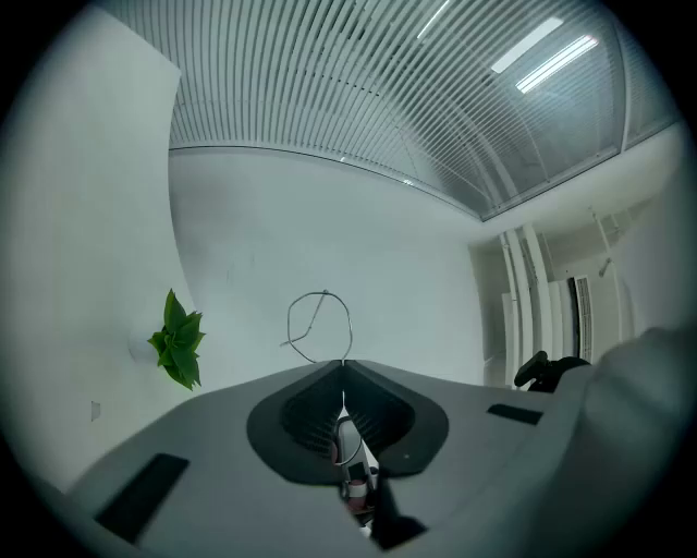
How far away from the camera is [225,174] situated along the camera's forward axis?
1.510 ft

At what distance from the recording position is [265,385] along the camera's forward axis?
0.070 metres

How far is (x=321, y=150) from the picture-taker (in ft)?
1.619

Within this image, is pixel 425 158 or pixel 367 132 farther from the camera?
pixel 425 158

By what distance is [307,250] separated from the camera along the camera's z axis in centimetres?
69.2

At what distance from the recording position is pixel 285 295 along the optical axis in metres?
0.618

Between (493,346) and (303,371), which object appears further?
(493,346)

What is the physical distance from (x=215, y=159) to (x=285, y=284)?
1.744 ft

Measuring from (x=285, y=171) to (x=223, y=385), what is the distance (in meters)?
0.811

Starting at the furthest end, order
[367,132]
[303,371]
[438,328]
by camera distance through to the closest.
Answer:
1. [438,328]
2. [367,132]
3. [303,371]

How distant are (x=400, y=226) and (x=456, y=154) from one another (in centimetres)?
49.5

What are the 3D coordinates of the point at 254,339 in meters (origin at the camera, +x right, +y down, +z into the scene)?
(-0.348, 0.223, 0.535)

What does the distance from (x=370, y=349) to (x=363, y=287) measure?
29.0cm

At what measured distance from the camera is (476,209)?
0.908m

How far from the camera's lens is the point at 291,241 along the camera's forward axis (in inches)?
26.31

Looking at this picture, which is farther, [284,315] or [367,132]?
[284,315]

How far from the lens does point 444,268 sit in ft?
3.559

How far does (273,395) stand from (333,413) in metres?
0.053

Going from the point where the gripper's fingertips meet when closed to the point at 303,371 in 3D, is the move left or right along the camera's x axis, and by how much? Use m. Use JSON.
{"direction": "left", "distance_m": 0.035}

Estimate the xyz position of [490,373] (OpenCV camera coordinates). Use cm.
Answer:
(141.5, 94.8, 120.4)

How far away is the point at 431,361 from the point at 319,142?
3.937 feet

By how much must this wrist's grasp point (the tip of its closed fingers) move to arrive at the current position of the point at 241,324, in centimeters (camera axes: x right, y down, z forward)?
(-40.2, 11.3, 41.7)

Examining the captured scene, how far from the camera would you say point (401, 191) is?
68.7cm

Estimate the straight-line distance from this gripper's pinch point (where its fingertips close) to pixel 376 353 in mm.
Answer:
690

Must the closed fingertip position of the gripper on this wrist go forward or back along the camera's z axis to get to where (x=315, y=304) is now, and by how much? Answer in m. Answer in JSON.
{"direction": "forward", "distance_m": 0.548}

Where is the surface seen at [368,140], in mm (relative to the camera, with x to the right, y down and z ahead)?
(68, -485, 472)

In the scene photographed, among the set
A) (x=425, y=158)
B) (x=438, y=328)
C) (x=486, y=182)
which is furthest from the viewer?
(x=438, y=328)
